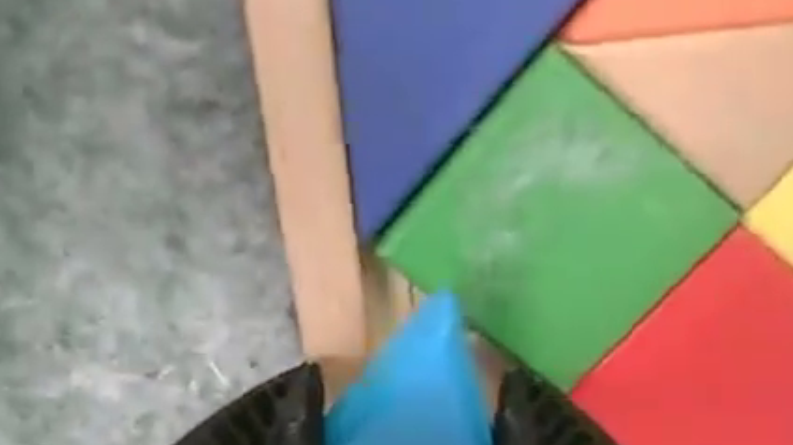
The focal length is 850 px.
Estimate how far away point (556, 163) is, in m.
0.115
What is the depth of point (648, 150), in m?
0.114
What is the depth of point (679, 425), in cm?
13.2
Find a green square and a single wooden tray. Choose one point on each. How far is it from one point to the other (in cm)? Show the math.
Green square: pixel (562, 215), depth ≈ 11.8 cm
Single wooden tray: pixel (285, 96), depth ≈ 11.2 cm
Gap across the image ≈ 4.1 cm
Depth gap = 11.8 - 11.2 = 0.6 cm
Total distance = √(gap across the image² + depth gap²) = √(4.1² + 0.6²) = 4.1 cm
